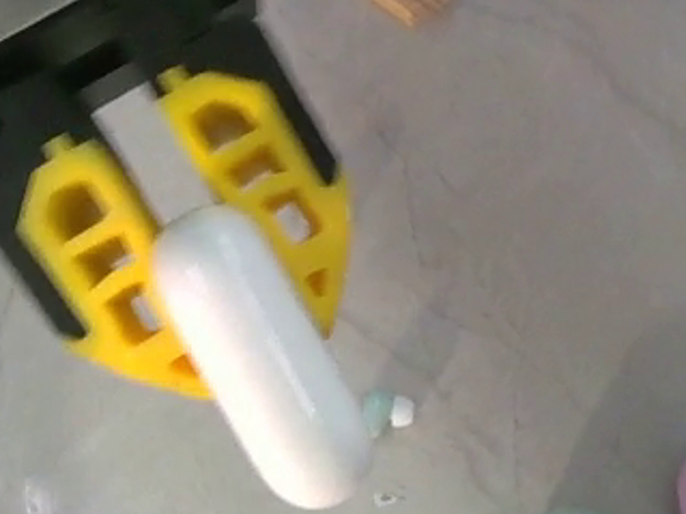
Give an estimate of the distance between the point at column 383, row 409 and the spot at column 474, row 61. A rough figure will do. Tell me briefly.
Straight line: 20 cm.
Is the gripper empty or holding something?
The gripper is holding something between its yellow fingers.
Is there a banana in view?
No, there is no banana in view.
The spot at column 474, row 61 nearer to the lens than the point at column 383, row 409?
Nope.
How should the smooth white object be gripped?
Gently but firmly, so it doesn't slip.
